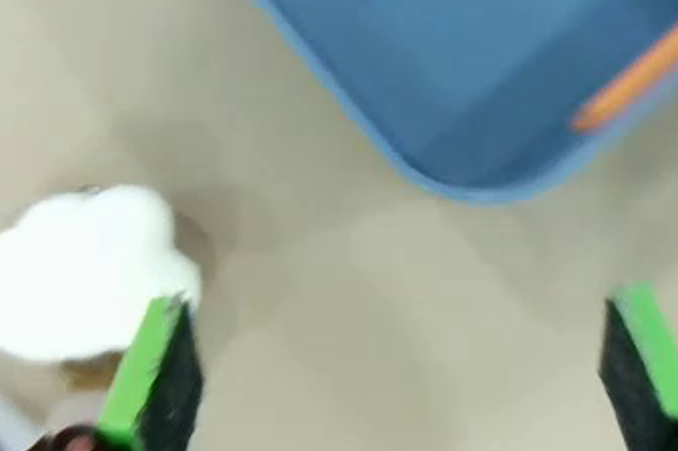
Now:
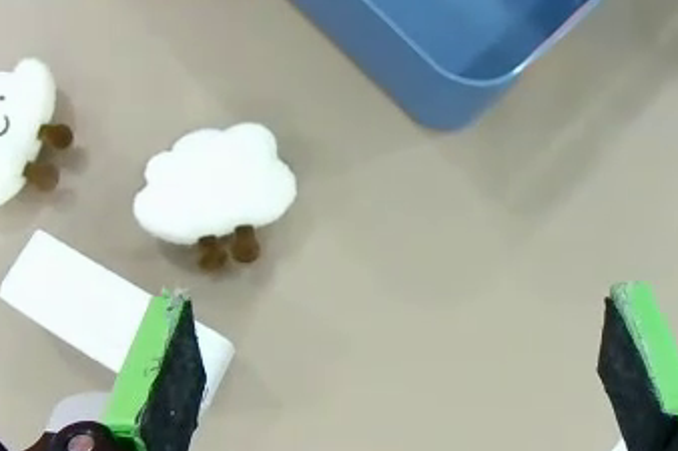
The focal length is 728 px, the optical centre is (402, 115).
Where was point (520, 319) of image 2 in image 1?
out of view
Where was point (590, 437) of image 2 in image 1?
out of view
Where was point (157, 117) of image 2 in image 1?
[29, 144]
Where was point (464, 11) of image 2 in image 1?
out of view
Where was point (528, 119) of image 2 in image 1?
[608, 164]
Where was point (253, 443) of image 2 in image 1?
out of view
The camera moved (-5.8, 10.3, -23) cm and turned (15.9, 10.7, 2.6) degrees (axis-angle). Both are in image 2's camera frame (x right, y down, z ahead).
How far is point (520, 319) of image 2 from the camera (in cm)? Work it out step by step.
Match in image 1: out of view, so can't triangulate
Depth ≈ 47.7 cm
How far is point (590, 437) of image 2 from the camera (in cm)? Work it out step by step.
Match in image 1: out of view, so can't triangulate
Depth ≈ 45.0 cm
